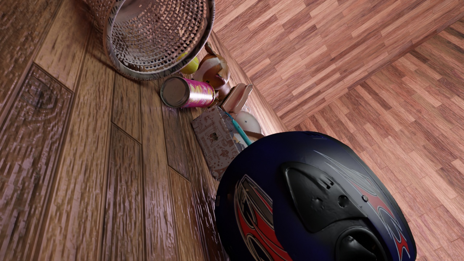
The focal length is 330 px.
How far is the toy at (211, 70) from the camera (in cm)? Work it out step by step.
Opposite edges: (207, 41), (210, 106)
Actual size parallel to the image plane ~ 18.9 cm
Apparent size = sqrt((210 - 207)**2 + (106 - 41)**2) = 65 px
Distance = focal length * actual size / apparent size = 330 * 18.9 / 65 = 96.0 cm
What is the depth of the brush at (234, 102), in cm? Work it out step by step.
Opposite edges: (249, 84), (229, 113)
Actual size parallel to the image plane ~ 11.5 cm
Apparent size = sqrt((249 - 229)**2 + (113 - 84)**2) = 35 px
Distance = focal length * actual size / apparent size = 330 * 11.5 / 35 = 108.4 cm
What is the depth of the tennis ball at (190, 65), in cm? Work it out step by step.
Opposite edges: (186, 52), (186, 74)
Actual size parallel to the image plane ~ 6.4 cm
Apparent size = 74 - 52 = 22 px
Distance = focal length * actual size / apparent size = 330 * 6.4 / 22 = 96.0 cm
